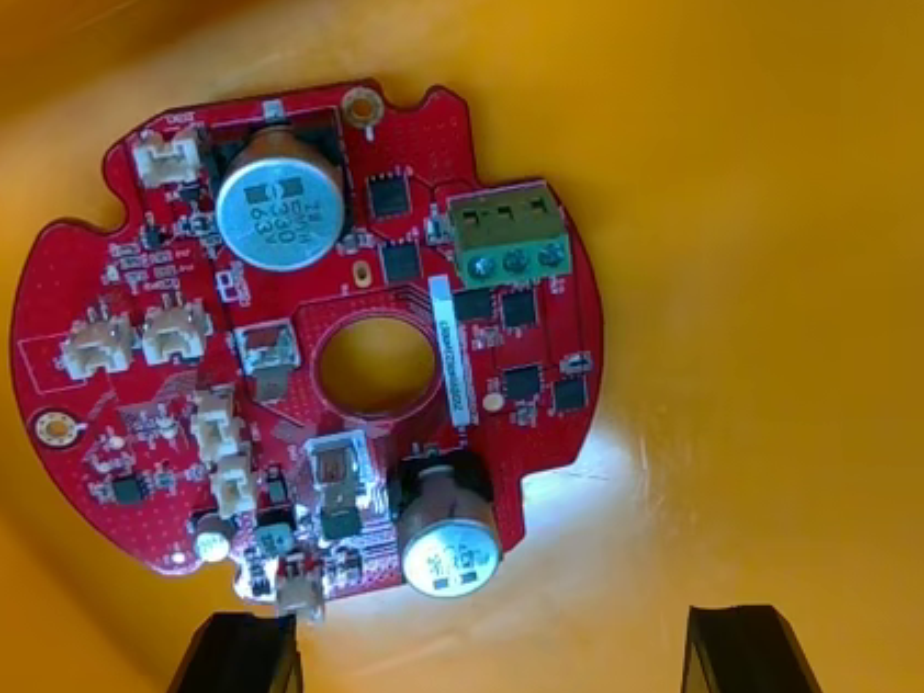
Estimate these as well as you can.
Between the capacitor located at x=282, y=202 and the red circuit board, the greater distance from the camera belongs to the red circuit board.
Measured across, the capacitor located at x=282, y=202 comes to 0.016 metres.
